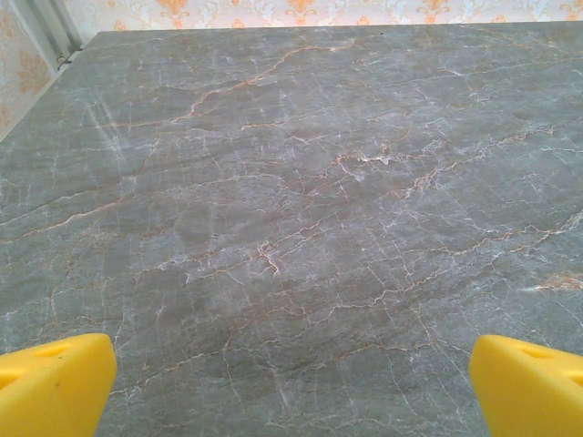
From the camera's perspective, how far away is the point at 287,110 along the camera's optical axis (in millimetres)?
292

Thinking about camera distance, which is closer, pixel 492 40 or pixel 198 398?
pixel 198 398

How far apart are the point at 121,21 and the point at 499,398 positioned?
1.635 feet

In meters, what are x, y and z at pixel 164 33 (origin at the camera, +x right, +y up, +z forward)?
(-0.138, 0.210, 0.401)

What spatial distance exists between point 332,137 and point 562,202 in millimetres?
153

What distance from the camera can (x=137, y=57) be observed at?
36.5cm

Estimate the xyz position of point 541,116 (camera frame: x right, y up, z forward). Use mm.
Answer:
(194, 79, 270)

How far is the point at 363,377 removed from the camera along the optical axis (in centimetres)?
15.9

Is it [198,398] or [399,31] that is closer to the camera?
[198,398]

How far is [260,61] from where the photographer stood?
1.135 feet

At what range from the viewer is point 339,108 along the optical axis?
0.289 m

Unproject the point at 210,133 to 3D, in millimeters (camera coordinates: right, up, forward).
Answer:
(-59, 67, 277)

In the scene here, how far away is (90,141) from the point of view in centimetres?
27.9

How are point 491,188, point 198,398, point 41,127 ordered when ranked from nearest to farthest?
point 198,398 < point 491,188 < point 41,127

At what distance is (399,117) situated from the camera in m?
0.278

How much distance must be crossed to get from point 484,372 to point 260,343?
106 mm

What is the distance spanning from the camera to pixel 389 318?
0.577 feet

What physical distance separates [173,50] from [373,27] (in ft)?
0.698

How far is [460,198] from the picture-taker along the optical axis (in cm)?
22.3

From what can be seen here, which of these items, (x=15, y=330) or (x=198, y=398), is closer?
(x=198, y=398)

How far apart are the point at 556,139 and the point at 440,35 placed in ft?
0.568

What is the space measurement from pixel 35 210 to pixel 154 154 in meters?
0.086

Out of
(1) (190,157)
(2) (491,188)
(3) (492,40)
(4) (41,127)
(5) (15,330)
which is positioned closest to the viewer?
(5) (15,330)
